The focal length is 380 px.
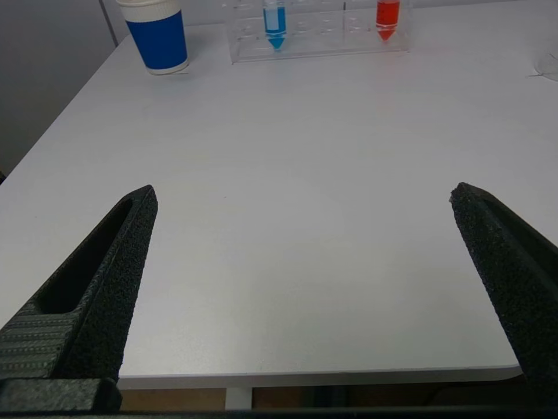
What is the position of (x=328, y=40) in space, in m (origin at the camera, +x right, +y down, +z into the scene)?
(0.071, -0.242, 0.533)

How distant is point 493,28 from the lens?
20.98 inches

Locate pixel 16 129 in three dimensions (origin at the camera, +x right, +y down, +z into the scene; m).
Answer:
(-0.612, -0.186, 0.865)

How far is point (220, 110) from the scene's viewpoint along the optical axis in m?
0.435

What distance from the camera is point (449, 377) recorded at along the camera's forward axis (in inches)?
8.50

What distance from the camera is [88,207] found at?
337 millimetres

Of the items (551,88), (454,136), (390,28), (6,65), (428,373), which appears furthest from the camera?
(6,65)

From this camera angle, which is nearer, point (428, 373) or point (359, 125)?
point (428, 373)

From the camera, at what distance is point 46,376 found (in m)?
0.063

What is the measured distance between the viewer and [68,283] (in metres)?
0.082

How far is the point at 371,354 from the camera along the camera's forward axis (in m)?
0.221

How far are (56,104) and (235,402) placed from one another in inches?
32.05

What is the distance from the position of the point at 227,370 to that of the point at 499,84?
42.4 cm

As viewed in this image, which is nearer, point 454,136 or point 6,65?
point 454,136

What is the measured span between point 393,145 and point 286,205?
0.129 metres

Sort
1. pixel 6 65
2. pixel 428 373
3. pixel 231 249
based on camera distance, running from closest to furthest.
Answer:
pixel 428 373 < pixel 231 249 < pixel 6 65

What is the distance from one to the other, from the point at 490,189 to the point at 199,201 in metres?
0.248

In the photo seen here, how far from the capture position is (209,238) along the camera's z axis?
0.975ft

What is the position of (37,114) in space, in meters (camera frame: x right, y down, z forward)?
(-0.541, -0.212, 0.831)

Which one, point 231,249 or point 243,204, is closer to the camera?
point 231,249

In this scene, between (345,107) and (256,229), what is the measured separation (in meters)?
0.198

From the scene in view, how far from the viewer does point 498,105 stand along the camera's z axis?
1.307 feet

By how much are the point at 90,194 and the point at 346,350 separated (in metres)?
0.268
